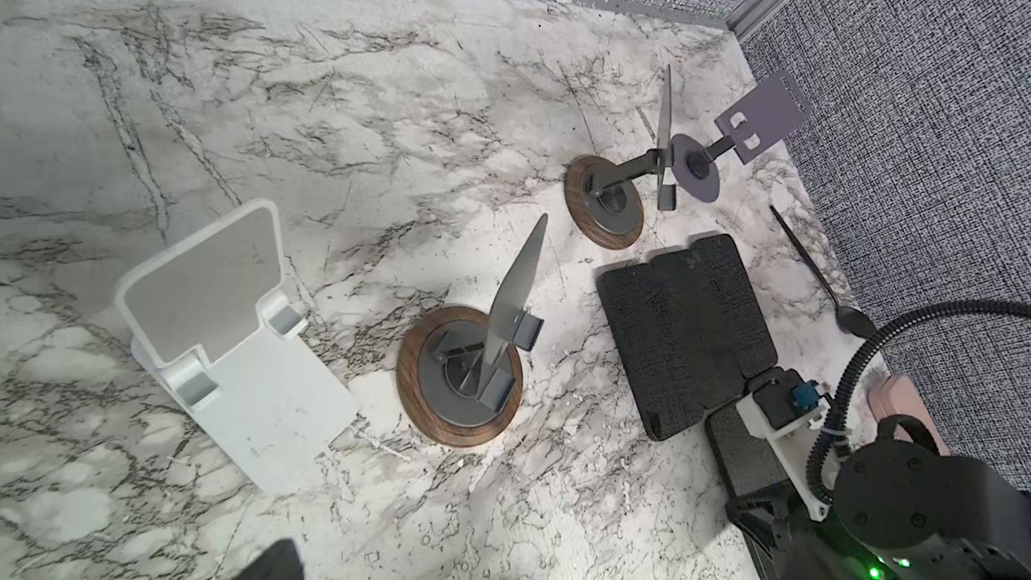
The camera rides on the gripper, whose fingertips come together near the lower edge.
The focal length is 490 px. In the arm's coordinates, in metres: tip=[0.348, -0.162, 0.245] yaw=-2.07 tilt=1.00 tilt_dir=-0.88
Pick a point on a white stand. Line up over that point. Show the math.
White stand: pixel (229, 328)
Spot straight below the gripper: (321, 544)
Error right in the image ~ -0.067 m
Error up in the image ~ 0.092 m
Image right, in the arm's axes = (cos(yaw), sin(yaw)) = (cos(-2.07), sin(-2.07)) = (-0.479, -0.878)
Image up, in the arm's axes = (-sin(yaw), cos(yaw)) = (0.878, -0.479)
Move = error right * image right + error up * image up = -0.067 * (-0.479, -0.878) + 0.092 * (0.878, -0.479) = (0.113, 0.015) m
New position = tip + move = (0.348, -0.162) + (0.113, 0.015) = (0.461, -0.147) m
Length of the move = sqrt(0.113**2 + 0.015**2) = 0.114 m
Lined up before the move (within 0.02 m)? 0.114 >= 0.02, so no
